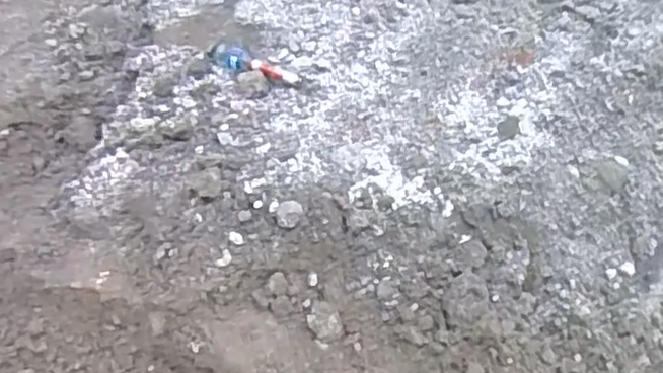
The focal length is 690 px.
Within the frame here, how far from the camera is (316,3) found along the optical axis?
1.789 m

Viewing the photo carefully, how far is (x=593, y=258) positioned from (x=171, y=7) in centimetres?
121.8

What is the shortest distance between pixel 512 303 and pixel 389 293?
0.204 m

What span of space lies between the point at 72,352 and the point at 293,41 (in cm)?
83.9

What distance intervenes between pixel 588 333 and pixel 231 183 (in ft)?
2.159

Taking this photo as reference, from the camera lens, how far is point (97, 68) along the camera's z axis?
1.843 meters

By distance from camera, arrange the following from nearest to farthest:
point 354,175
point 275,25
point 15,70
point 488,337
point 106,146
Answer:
1. point 488,337
2. point 354,175
3. point 106,146
4. point 275,25
5. point 15,70

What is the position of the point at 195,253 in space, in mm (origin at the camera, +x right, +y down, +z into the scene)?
(-234, 116, 1179)

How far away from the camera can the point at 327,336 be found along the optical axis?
117.7 cm

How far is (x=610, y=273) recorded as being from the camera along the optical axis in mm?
1245

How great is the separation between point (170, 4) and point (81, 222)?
0.753 meters

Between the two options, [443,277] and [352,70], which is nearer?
[443,277]

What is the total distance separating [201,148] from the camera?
4.409 ft

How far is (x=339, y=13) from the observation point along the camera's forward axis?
174.1 centimetres

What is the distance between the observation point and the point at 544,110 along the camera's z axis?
132.7cm

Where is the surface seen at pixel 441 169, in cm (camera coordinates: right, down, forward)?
(19.7, -3.0, 122.8)

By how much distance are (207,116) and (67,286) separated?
433 mm

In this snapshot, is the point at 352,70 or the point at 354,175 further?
the point at 352,70

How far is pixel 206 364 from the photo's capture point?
1128 millimetres

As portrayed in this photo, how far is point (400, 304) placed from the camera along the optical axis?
1167 mm

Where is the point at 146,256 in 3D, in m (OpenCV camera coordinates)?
(-0.329, 0.125, 1.221)

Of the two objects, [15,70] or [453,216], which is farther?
[15,70]

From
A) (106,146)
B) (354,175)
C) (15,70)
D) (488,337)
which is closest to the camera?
(488,337)
